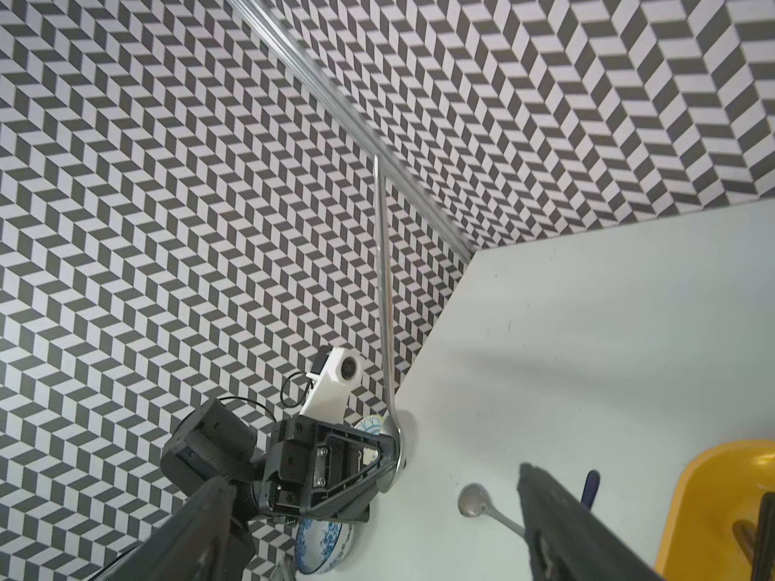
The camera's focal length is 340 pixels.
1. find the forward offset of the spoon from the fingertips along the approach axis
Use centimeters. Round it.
20cm or so.
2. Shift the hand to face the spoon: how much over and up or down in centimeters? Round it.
It needs 14cm right and 31cm down.
